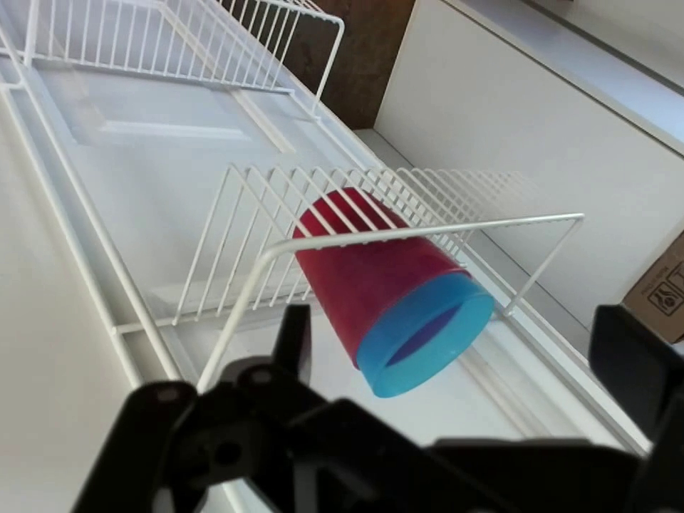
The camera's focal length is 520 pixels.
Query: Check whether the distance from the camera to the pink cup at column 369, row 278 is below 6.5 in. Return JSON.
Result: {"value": false}
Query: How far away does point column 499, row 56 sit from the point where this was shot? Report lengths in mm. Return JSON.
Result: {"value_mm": 1031}
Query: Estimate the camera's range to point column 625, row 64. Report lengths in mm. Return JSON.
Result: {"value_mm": 1091}
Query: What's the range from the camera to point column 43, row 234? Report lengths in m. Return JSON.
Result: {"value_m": 0.323}
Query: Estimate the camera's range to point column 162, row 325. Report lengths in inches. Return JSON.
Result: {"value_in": 11.9}
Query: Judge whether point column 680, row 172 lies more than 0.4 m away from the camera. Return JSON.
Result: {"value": true}
